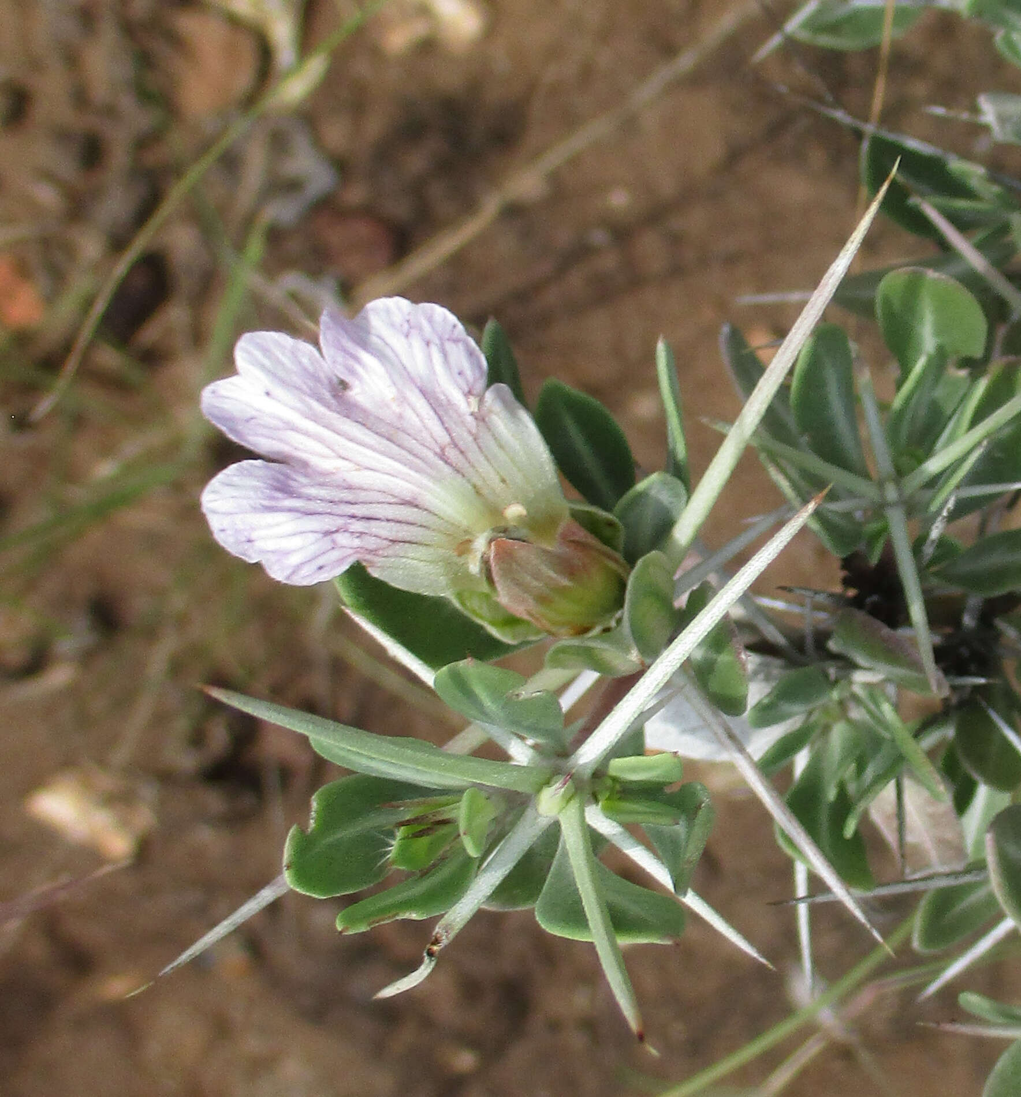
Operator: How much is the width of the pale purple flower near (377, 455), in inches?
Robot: Approximately 1.0 inches
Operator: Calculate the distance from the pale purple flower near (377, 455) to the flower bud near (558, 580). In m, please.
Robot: Approximately 0.015 meters
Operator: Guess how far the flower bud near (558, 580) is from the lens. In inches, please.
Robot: Approximately 4.0 inches
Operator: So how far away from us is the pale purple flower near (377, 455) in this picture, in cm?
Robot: Approximately 10.3 centimeters
